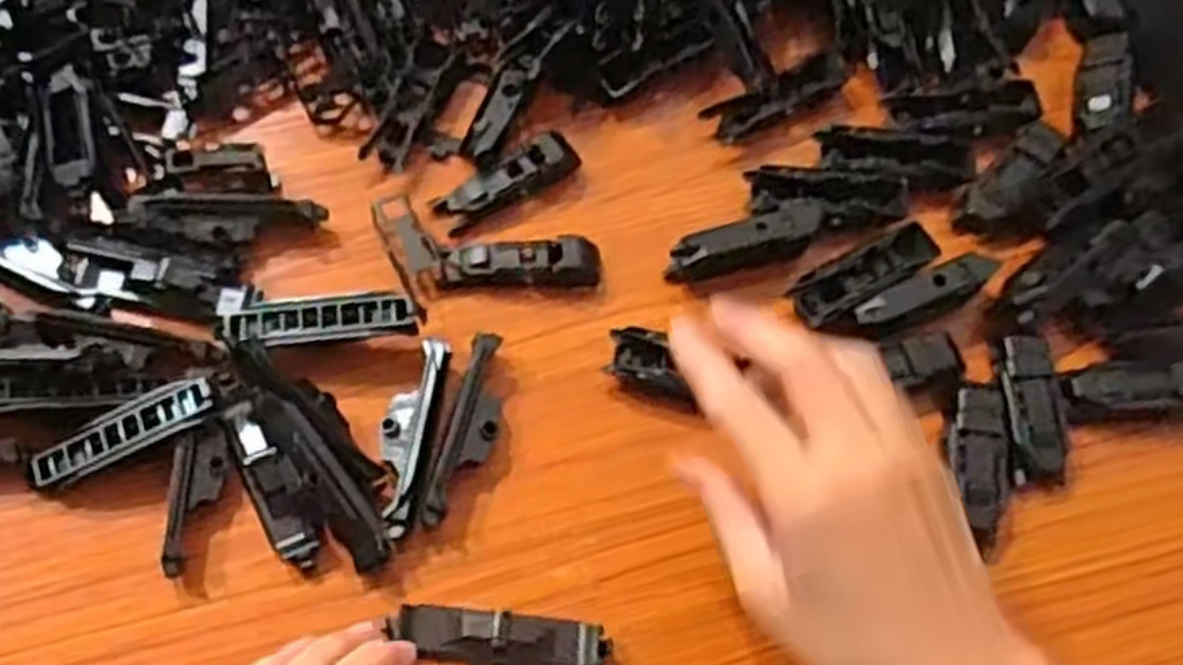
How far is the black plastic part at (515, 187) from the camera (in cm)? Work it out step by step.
Edges: (441, 217), (571, 145)
Actual span ≈ 6.2 cm
Span in pixels = sqrt((571 - 441)^2 + (217 - 145)^2) = 149 px
Focal length ≈ 1070 px
Distance = focal length * actual span / span in pixels = 1070 * 6.2 / 149 = 44.5 cm
